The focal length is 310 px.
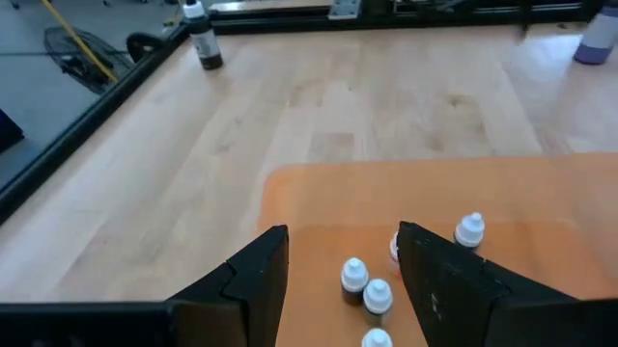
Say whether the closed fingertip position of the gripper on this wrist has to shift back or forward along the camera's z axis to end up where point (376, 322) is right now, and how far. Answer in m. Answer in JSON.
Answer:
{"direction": "forward", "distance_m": 0.098}

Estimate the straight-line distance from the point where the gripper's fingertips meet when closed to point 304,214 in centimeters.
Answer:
16.8

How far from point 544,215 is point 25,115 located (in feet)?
9.388

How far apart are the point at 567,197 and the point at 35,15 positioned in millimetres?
5164

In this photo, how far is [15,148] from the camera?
1.853 meters

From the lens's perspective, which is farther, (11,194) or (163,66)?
(163,66)

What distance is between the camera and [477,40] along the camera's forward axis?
47.2 cm

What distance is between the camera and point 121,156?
0.375 metres

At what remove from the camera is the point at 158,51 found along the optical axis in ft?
1.770

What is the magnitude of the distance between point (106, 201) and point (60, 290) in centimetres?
9.6

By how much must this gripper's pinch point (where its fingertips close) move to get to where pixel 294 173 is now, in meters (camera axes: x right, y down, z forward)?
(-0.023, -0.022, 0.137)

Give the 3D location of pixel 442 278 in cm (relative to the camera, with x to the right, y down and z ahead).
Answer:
(3.2, 2.5, 7.5)

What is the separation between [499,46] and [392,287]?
0.413 m

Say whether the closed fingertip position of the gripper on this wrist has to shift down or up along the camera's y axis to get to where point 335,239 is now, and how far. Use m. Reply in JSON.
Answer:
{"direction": "down", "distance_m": 0.034}

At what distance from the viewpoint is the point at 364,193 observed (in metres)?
0.273

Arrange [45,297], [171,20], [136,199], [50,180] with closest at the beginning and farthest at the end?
1. [45,297]
2. [136,199]
3. [50,180]
4. [171,20]

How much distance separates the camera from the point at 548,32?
466 millimetres

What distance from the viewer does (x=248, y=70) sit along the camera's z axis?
0.486m

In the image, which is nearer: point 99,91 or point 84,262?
point 84,262

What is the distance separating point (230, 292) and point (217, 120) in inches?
14.64

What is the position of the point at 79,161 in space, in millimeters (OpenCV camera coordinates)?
(-282, -19, 376)

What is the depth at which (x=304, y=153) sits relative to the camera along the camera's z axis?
34.3 centimetres

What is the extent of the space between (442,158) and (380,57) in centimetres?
22.4

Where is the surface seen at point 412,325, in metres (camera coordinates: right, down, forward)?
(0.069, 0.101, 0.212)

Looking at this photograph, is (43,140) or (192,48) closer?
(192,48)

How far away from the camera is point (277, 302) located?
0.087 meters

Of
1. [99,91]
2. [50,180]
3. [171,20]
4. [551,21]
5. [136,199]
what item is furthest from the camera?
[171,20]
